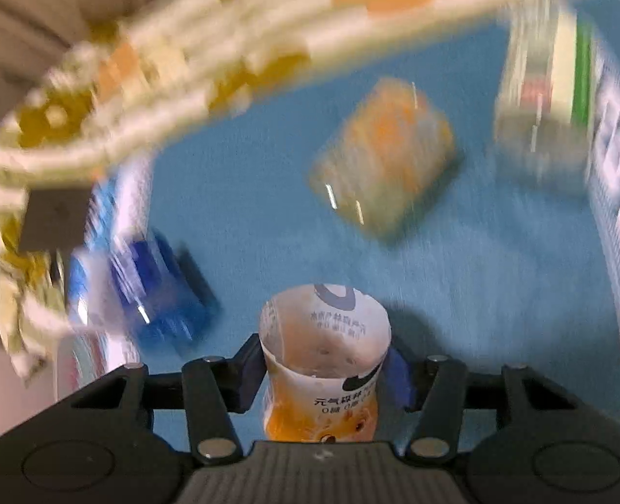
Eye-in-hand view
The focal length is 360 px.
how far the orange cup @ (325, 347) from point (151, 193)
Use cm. about 30.7 cm
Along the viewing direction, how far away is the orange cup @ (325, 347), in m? about 0.146 m
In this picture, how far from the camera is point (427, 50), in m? about 0.255 m
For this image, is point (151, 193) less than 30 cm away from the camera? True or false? false
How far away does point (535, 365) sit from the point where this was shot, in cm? about 16.5 cm
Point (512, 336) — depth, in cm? about 17.7 cm
